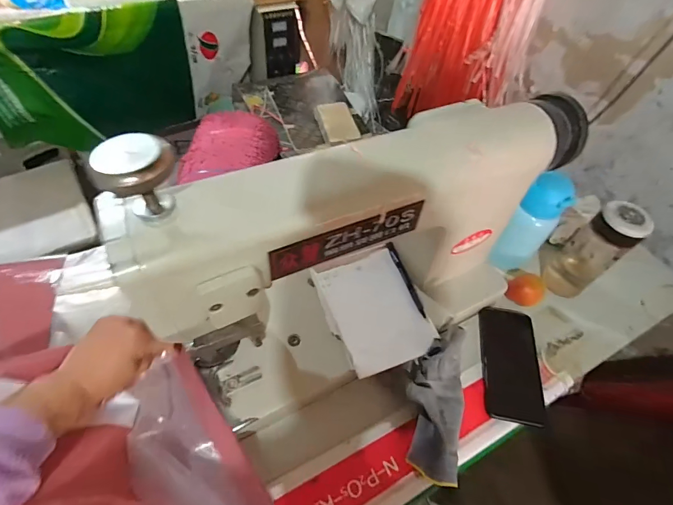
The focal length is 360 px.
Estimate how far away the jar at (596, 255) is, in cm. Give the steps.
Endpoints: (547, 288), (642, 208)
Actual size ≈ 19.8 cm
Apparent size = √((642 − 547)² + (288 − 208)²) = 124 px
Depth = focal length × actual size / apparent size = 360 × 19.8 / 124 = 57.5 cm
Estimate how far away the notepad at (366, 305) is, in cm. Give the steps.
Endpoints: (347, 255), (406, 362)
Actual size ≈ 17.5 cm
Apparent size = √((406 − 347)² + (362 − 255)²) = 122 px
Depth = focal length × actual size / apparent size = 360 × 17.5 / 122 = 51.6 cm
